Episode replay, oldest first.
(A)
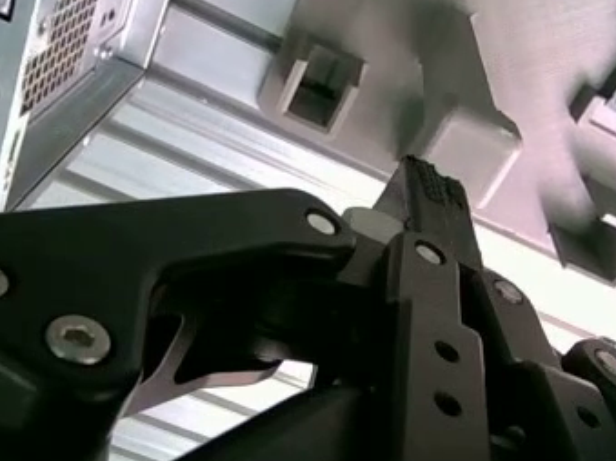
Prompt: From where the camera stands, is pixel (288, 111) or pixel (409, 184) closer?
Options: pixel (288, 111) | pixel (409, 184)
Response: pixel (409, 184)

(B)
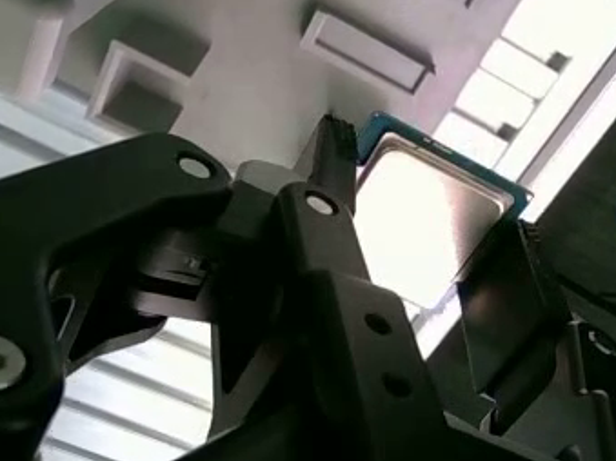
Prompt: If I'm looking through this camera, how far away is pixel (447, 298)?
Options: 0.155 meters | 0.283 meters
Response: 0.155 meters

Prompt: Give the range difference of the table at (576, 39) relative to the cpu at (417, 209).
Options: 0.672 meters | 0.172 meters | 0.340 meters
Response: 0.172 meters

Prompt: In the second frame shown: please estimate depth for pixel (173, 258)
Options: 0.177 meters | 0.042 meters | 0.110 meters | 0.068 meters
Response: 0.110 meters

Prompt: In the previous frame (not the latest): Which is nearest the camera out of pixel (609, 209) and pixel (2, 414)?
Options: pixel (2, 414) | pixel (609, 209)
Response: pixel (2, 414)

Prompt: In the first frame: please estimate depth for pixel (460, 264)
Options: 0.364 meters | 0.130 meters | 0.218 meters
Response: 0.130 meters

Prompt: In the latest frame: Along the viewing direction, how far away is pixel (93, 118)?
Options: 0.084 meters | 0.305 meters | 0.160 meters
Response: 0.305 meters

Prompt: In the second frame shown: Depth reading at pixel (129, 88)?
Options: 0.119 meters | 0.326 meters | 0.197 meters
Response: 0.326 meters

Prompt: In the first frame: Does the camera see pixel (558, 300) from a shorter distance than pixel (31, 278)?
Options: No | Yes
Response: No

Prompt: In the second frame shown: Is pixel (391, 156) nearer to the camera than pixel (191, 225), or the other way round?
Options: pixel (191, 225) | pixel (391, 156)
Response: pixel (191, 225)

